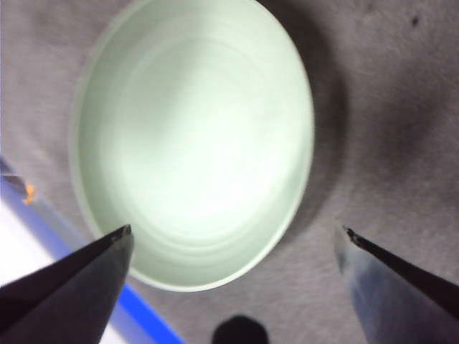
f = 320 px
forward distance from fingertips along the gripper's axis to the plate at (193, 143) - 10 centimeters
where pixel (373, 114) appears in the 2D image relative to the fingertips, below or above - above
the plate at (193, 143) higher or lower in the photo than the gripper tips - higher
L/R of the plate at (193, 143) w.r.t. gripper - left
